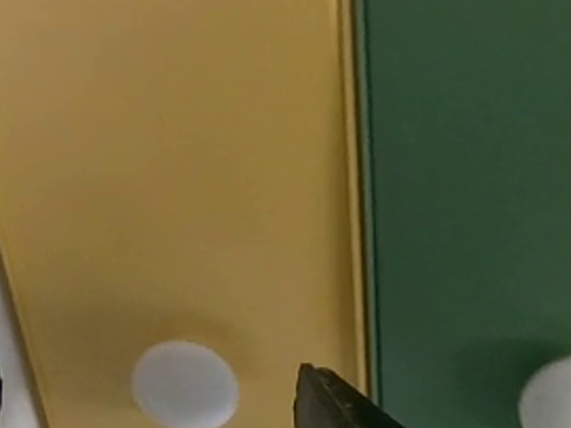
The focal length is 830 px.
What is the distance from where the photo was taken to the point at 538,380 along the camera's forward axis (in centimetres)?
14.5

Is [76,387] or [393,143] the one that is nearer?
[393,143]

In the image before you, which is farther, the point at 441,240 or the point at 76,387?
the point at 76,387

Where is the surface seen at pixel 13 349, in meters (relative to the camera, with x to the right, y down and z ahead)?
(-0.059, 0.029, 0.172)

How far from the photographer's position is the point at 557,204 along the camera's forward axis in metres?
0.136

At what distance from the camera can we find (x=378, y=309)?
0.150 meters

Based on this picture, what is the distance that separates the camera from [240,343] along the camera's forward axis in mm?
157

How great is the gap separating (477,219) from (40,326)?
0.088m

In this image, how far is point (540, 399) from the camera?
0.475 ft

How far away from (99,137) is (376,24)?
0.051 m

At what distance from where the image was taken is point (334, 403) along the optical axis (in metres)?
0.118

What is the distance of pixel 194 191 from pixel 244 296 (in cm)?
2.2

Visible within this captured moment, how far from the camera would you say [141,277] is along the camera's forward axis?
0.155 m

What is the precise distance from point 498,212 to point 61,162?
7.6 centimetres

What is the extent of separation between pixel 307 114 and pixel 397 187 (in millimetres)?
19

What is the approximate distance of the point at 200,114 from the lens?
0.458 feet

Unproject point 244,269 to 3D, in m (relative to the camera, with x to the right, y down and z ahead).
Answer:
(-0.008, 0.010, 0.150)

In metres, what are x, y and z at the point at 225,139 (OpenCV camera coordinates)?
(-0.010, -0.012, 0.141)

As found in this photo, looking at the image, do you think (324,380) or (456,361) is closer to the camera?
(324,380)

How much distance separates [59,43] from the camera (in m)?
0.139

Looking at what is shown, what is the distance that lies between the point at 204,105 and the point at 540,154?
0.174 feet
